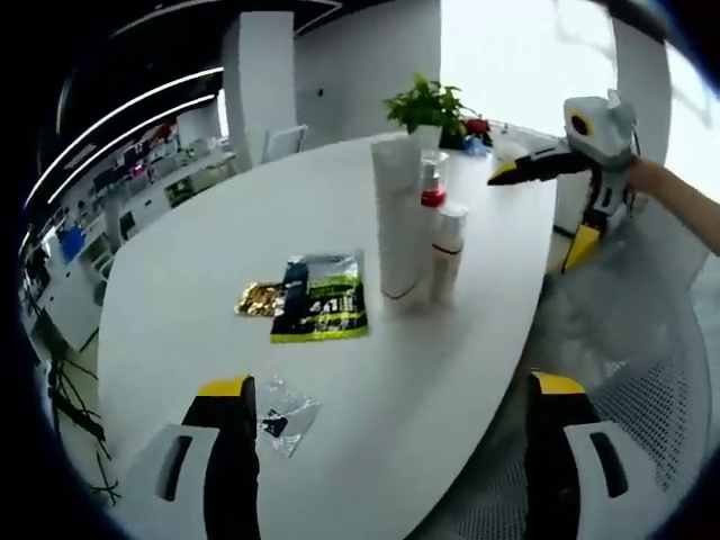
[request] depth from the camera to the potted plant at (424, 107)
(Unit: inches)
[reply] 31.9in
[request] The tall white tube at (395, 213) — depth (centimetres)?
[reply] 18.3cm
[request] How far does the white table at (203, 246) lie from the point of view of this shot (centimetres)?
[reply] 40.9cm
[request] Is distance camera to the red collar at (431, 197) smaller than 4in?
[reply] No
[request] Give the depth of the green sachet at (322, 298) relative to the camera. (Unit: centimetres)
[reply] 29.0cm
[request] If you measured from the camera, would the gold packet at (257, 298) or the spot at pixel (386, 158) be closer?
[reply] The spot at pixel (386, 158)
